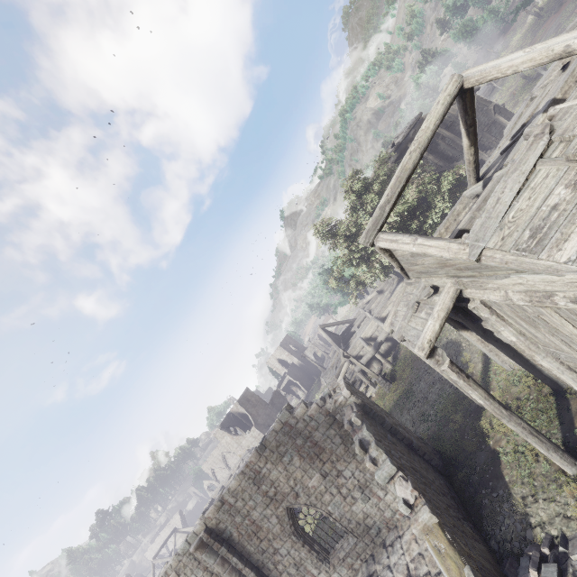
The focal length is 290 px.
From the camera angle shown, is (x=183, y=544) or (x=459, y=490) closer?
(x=459, y=490)

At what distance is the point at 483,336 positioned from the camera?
10156 mm

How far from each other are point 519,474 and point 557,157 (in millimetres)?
9971

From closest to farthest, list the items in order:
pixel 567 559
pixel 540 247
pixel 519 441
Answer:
pixel 540 247
pixel 567 559
pixel 519 441

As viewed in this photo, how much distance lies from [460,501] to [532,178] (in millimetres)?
11683

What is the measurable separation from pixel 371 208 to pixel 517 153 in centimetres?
1061

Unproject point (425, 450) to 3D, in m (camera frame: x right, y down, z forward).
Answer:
(5.93, 7.03, 12.53)

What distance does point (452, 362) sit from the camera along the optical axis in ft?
27.6

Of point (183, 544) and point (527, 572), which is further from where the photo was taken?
point (183, 544)

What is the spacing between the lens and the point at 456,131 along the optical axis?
2662cm

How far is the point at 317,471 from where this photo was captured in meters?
13.3

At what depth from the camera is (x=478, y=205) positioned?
998cm

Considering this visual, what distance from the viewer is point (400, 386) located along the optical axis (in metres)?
21.3

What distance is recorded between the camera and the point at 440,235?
490 inches

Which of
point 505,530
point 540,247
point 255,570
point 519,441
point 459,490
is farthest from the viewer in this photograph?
point 255,570

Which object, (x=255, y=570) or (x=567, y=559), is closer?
(x=567, y=559)

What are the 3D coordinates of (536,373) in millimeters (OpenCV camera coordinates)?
(8562, 2937, 9945)

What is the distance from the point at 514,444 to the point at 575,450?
2.11 meters

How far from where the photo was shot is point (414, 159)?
26.6 feet

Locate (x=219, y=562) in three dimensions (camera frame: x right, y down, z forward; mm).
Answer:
(-3225, 12796, 13492)

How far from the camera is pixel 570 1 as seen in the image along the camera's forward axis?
127 feet

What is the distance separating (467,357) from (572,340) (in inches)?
438

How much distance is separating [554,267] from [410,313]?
626 cm
